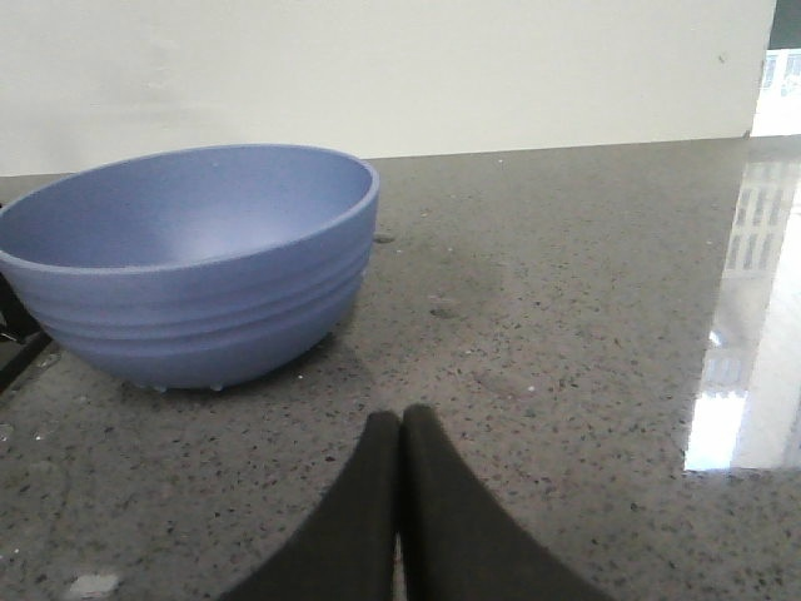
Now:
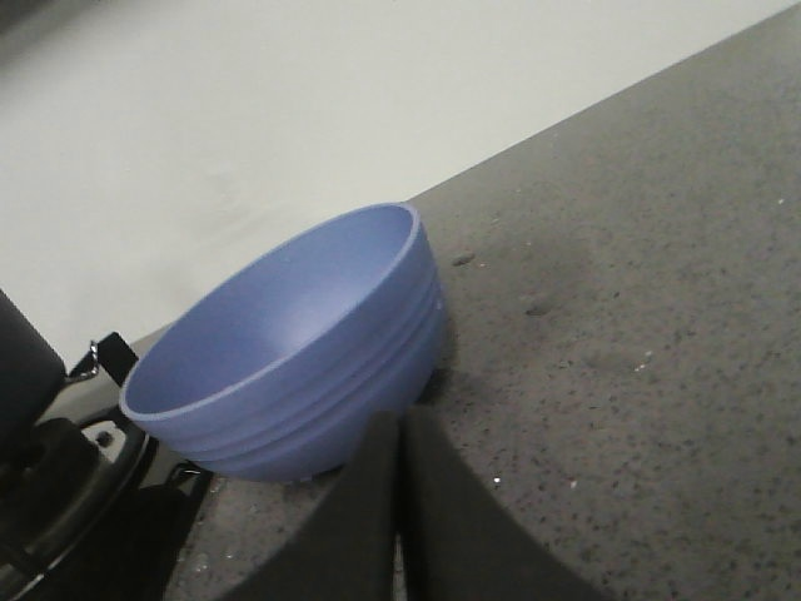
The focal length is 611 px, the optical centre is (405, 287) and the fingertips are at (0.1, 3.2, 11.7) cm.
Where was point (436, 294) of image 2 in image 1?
[365, 262]
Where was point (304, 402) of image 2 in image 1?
[204, 313]
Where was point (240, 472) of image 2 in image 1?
[97, 357]
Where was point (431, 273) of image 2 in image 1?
[369, 240]
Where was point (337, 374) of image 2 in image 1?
[247, 298]
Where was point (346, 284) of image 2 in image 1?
[266, 216]
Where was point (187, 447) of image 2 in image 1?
[47, 309]
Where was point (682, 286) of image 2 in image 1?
[577, 341]
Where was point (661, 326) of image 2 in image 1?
[550, 368]
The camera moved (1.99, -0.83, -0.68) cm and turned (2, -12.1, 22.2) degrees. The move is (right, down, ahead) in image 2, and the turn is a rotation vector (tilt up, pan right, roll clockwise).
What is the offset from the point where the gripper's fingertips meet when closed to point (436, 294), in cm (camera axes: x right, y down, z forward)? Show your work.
Match in image 1: (365, 262)
Lens distortion: small
Without the rotation = (365, 262) rotated by (-2, 12.1, -22.2) degrees = (489, 275)
Shift in x = 489 - 436 = 53 px
Pixels from centre = 489 - 405 = 84 px
Depth = (focal length * move right - pixels from centre * move ahead) / shift = (611 * 1.99 - 84 * (-0.68)) / 53 = (1215.89 - (-57.12)) / 53 = 1273.01 / 53 = 24.0 cm
Right of the camera = (x - centre x) * depth / focal length = (436 - 405) * 24.0 / 611 = 1.2 cm
Down from the camera = (y - centre y) * depth / focal length = (294 - 287) * 24.0 / 611 = 0.3 cm
From the fingertips = (right, down, depth) - fingertips = (1.2, 0.3, 24.0) - (0.1, 3.2, 11.7) = (1.1, -2.9, 12.3) cm
Is that point where the fingertips would close? no
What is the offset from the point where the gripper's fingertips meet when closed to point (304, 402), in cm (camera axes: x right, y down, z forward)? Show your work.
Match in image 1: (204, 313)
Lens distortion: small
Without the rotation = (204, 313) rotated by (-2, 12.1, -22.2) degrees = (363, 380)
Shift in x = 363 - 304 = 59 px
Pixels from centre = 363 - 405 = -42 px
Depth = (focal length * move right - pixels from centre * move ahead) / shift = (611 * 1.99 - (-42) * (-0.68)) / 59 = (1215.89 - 28.56) / 59 = 1187.33 / 59 = 20.1 cm
Right of the camera = (x - centre x) * depth / focal length = (304 - 405) * 20.1 / 611 = -3.3 cm
Down from the camera = (y - centre y) * depth / focal length = (402 - 287) * 20.1 / 611 = 3.8 cm
From the fingertips = (right, down, depth) - fingertips = (-3.3, 3.8, 20.1) - (0.1, 3.2, 11.7) = (-3.4, 0.6, 8.4) cm
Is that point where the fingertips would close? no
